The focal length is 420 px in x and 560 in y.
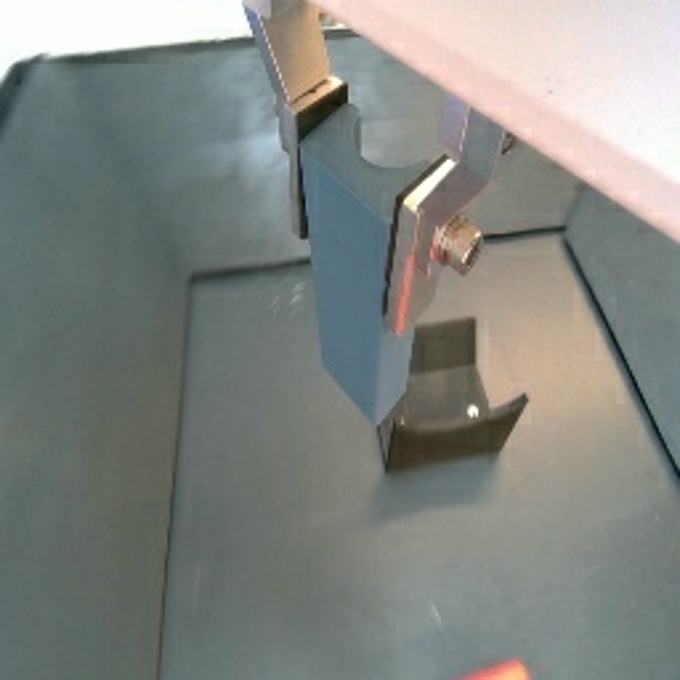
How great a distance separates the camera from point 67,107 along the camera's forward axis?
0.458 meters

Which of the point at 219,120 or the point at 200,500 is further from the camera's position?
the point at 219,120

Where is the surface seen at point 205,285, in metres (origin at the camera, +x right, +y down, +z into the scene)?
(-0.159, -0.054, 0.523)

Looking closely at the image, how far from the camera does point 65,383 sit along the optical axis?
13.66 inches

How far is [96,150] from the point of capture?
1.516ft

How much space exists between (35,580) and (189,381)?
0.202 metres

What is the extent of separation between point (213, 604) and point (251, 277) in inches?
11.37

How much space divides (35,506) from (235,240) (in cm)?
30.4

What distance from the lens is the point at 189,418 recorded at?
0.438 meters

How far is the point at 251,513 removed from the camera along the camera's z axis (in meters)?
0.392

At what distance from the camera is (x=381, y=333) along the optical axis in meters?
0.152

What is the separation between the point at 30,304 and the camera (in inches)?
13.59

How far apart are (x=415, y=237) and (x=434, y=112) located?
46.8 cm

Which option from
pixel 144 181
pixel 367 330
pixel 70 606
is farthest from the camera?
pixel 144 181

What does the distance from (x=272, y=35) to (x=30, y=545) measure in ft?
1.029

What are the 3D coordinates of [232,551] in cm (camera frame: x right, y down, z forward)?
(-9.0, 14.2, 37.6)

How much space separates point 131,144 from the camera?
0.490 metres

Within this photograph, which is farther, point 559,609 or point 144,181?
point 144,181

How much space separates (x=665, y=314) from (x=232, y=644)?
54.8cm

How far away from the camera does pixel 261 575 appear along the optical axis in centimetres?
36.7

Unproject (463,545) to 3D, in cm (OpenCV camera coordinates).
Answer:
(12.0, 13.9, 37.7)

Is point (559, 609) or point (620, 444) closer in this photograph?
point (559, 609)

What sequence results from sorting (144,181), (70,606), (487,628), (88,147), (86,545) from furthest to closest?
(144,181)
(88,147)
(487,628)
(86,545)
(70,606)
